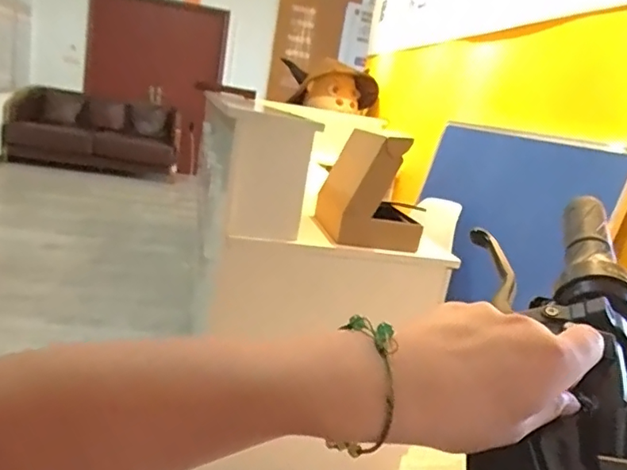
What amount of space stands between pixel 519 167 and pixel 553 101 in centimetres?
29.6

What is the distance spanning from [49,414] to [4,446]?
2.3 centimetres

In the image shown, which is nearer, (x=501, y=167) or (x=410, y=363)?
(x=410, y=363)

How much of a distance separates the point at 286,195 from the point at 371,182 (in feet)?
0.801

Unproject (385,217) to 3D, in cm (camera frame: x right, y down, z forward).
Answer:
(20.8, -5.2, 156.6)

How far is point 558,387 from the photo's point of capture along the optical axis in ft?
0.859

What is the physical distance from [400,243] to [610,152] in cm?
85.3

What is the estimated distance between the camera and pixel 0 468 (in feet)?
0.824

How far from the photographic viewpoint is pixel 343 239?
62.79 inches

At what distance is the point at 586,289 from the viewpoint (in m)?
0.374

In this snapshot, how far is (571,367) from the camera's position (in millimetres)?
264

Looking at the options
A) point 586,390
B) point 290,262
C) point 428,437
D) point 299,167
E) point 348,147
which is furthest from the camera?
point 348,147

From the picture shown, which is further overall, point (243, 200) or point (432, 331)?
point (243, 200)

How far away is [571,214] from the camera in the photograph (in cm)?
46.8

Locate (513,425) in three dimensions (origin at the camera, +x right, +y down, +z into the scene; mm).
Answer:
(97, 92, 261)

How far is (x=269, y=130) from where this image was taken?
1.316 m

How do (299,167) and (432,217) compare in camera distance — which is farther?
(432,217)

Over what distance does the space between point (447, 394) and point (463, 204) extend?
244.3 cm

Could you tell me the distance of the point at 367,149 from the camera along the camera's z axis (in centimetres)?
165.5

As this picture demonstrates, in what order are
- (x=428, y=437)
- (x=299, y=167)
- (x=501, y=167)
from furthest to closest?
(x=501, y=167) → (x=299, y=167) → (x=428, y=437)

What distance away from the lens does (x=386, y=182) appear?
1.527m

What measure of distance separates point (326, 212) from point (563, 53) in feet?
3.969

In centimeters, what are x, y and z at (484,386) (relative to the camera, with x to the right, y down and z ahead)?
(8.0, 7.1, 25.3)
